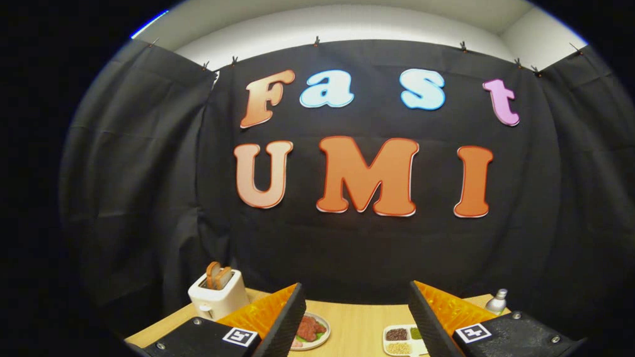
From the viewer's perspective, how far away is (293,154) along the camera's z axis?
2.666 ft

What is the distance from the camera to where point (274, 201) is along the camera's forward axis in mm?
834

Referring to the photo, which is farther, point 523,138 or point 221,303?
point 523,138

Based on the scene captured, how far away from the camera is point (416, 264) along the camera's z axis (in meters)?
0.636

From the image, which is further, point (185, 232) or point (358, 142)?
point (185, 232)

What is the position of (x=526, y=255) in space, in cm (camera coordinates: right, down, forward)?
(89.2, 36.1, 47.4)

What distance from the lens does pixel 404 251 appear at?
655mm

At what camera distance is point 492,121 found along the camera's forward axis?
0.581 meters

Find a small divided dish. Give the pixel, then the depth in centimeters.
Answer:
(402, 339), 33.7 centimeters

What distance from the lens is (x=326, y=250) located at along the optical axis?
0.747 m

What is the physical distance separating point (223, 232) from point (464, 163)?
1136mm

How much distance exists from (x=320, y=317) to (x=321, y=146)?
674 mm

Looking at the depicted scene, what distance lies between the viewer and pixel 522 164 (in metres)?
0.527

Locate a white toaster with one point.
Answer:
(218, 293)

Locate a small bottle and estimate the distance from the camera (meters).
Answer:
[497,301], 0.269 meters

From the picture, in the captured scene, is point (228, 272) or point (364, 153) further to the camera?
point (364, 153)

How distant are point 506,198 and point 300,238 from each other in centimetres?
85.4

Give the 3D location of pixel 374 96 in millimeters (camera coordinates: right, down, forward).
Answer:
(206, -378, 732)

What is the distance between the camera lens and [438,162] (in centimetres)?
64.5

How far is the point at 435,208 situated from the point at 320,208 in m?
0.422
